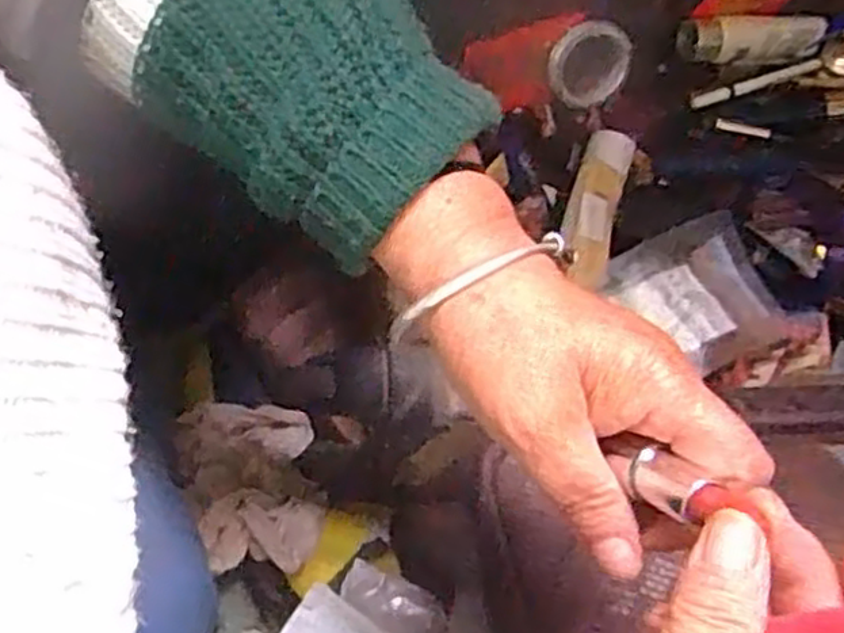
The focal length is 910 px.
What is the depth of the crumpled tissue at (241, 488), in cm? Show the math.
Edge pixels: (219, 402), (219, 574)
Actual size: about 11.6 cm
Size in pixels = 574 - 402 = 172 px
Distance = focal length * actual size / size in pixels = 910 * 11.6 / 172 = 61.4 cm
